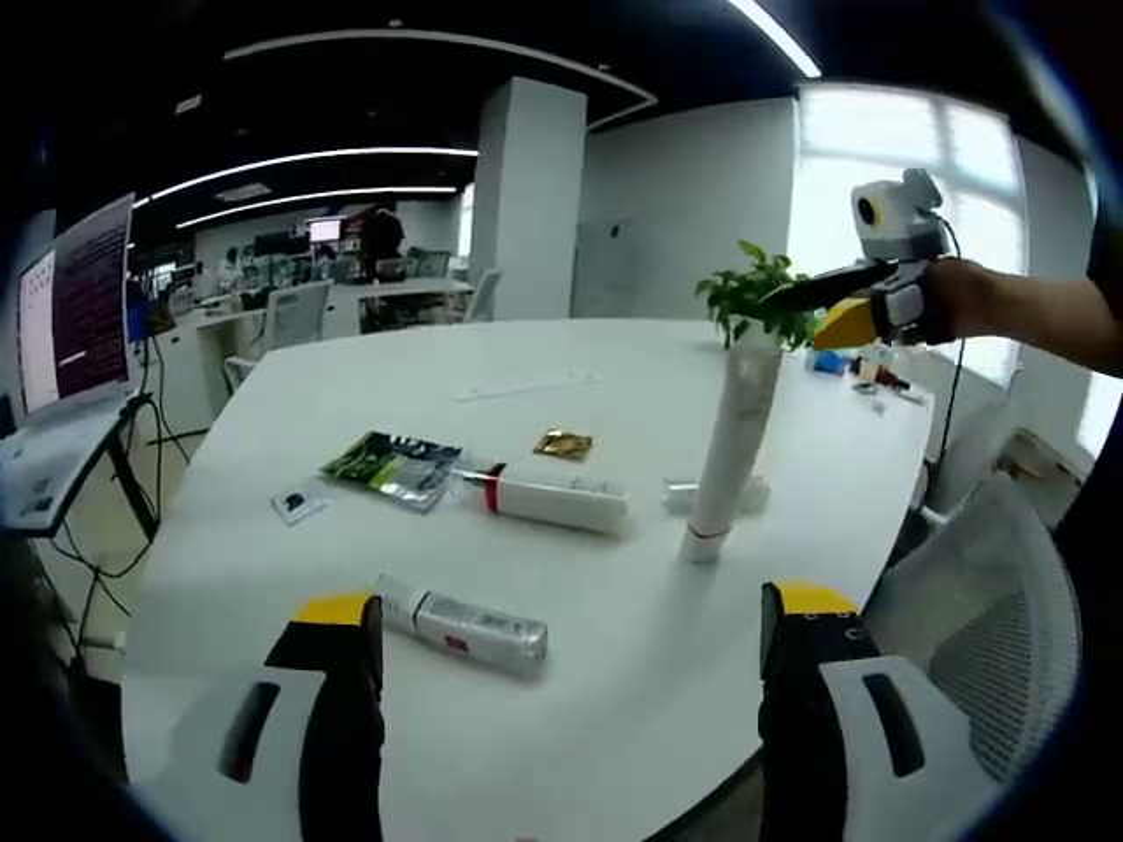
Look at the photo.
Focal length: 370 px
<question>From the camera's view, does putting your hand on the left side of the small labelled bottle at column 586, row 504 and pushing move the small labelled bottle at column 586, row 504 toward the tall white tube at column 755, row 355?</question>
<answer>Yes</answer>
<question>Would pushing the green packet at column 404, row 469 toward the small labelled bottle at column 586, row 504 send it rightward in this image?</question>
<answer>Yes</answer>
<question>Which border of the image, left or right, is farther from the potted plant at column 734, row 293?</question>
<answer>Left</answer>
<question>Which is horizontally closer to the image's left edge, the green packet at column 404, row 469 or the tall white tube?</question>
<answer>The green packet</answer>
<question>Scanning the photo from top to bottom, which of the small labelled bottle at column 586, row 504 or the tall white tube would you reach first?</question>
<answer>The tall white tube</answer>
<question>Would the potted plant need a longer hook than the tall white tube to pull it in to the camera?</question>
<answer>Yes</answer>
